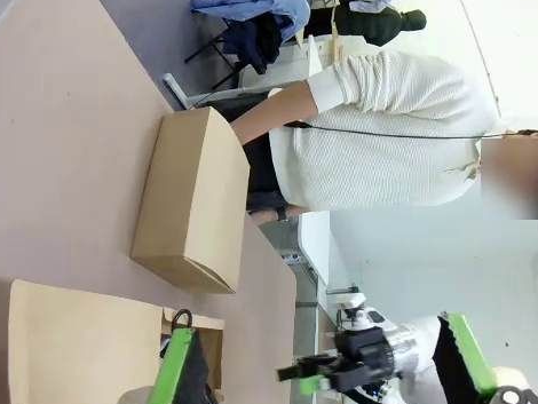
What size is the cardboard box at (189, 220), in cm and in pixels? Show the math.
Actual size ≈ 27.6 cm
Edge pixels: (183, 288), (200, 109)
Size in pixels = √((200 - 183)² + (288 - 109)²) = 180 px
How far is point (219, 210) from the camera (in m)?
0.61
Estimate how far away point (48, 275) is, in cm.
38.4
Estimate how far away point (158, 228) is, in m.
0.53
